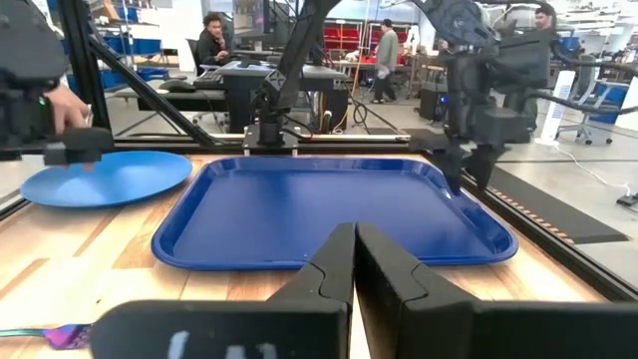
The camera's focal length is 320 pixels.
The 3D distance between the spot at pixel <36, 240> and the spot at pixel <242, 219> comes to 0.25m.
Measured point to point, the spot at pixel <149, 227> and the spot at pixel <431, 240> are 0.37m apart.
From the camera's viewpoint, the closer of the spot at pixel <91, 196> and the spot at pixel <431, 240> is the spot at pixel <431, 240>.
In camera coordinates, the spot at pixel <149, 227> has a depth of 0.43m.
